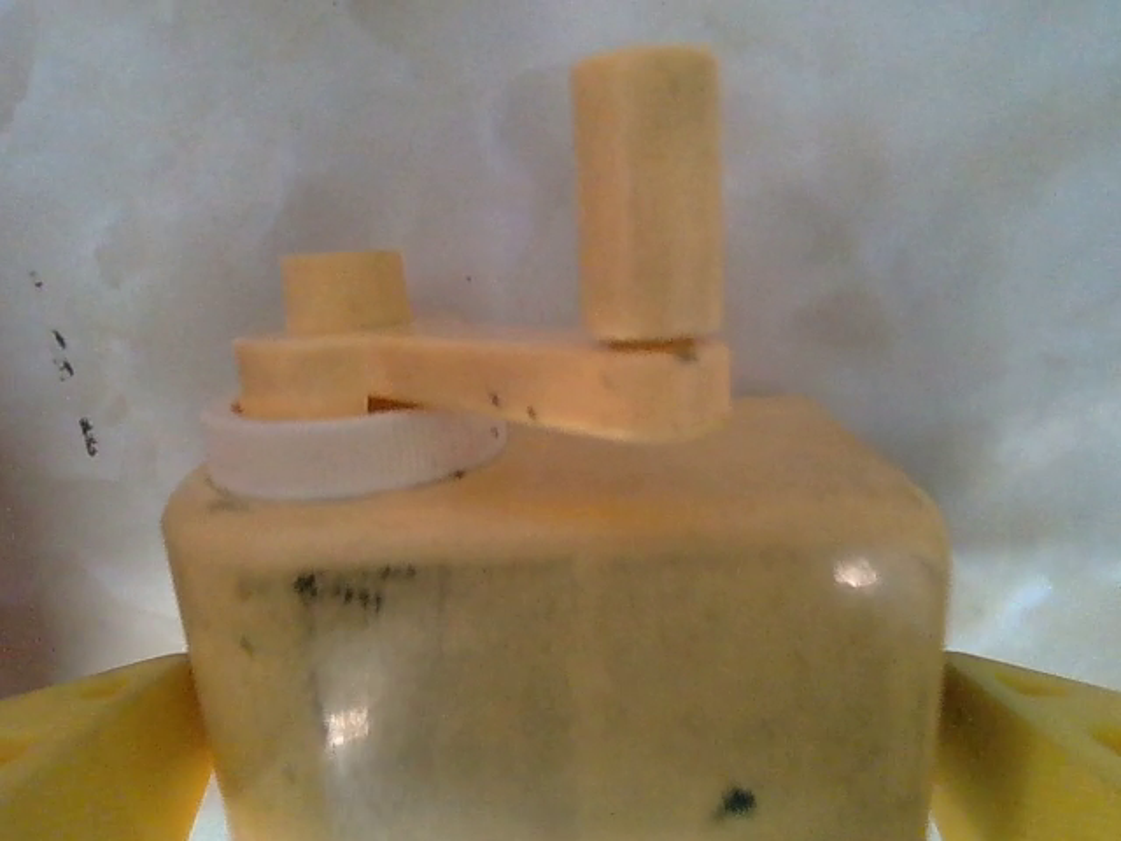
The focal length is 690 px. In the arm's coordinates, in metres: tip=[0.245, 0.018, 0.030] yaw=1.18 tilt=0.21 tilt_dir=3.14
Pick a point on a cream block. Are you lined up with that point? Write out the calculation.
Cream block: pixel (561, 614)
Going straight down, the gripper lands at: (565, 688)
Offset right in the picture ~ 0.001 m
Offset up in the picture ~ 0.024 m
Picture right, in the arm's axes = (cos(yaw), sin(yaw)) = (cos(1.18), sin(1.18)) = (0.381, 0.925)
Picture up, in the arm's axes = (-sin(yaw), cos(yaw)) = (-0.925, 0.381)
Move = offset right * picture right + offset up * picture up = 0.001 * (0.381, 0.925) + 0.024 * (-0.925, 0.381) = (-0.022, 0.010) m
Goal = tip + move = (0.245, 0.018) + (-0.022, 0.010) = (0.223, 0.028) m
Distance to move = sqrt((-0.022)**2 + 0.010**2) = 0.024 m
Lined up (within 0.02 m)? 0.024 >= 0.02, so no
